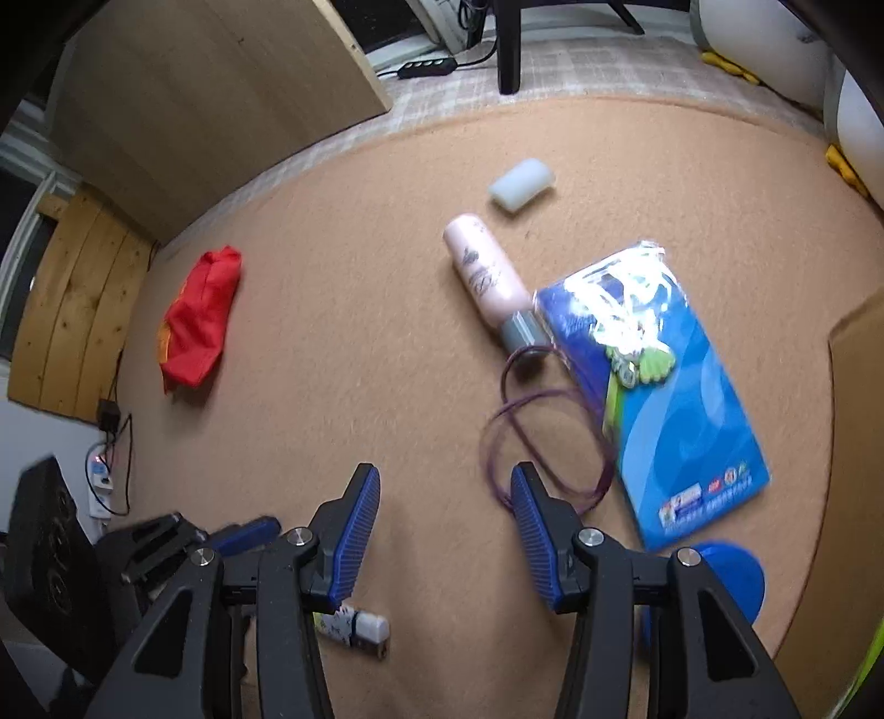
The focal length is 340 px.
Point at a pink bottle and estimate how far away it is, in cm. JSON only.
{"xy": [501, 298], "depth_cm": 12.6}
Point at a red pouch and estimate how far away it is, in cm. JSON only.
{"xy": [191, 333], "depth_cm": 21.1}
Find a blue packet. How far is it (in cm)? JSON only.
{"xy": [642, 358], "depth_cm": 10.8}
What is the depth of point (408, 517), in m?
0.141
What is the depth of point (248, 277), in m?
0.247
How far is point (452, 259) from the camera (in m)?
0.147
